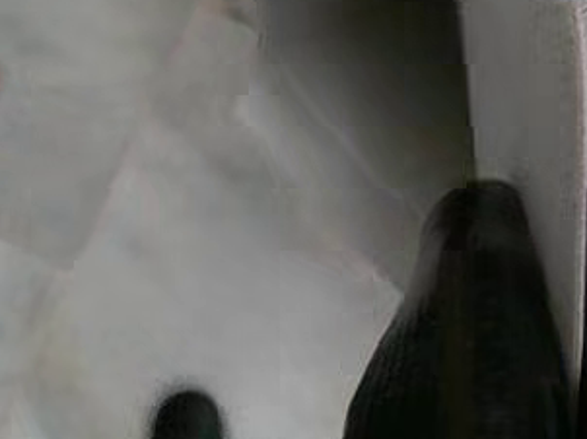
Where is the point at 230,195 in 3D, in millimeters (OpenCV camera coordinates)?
(-58, -23, 737)

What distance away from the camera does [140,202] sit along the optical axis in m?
0.765

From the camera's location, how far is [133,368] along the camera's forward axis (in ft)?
2.450

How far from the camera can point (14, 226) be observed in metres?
0.808

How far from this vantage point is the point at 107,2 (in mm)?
818

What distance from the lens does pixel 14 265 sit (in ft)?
2.626

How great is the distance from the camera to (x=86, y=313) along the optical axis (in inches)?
30.22

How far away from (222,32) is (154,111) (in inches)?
3.97

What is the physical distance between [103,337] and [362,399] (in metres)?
0.724

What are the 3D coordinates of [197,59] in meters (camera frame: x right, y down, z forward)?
(-0.093, -0.156, 0.769)

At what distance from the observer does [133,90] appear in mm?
788

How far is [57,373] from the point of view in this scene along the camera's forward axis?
0.770 m

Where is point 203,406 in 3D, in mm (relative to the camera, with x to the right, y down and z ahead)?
(-77, 162, 716)

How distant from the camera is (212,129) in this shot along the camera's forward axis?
2.465 feet
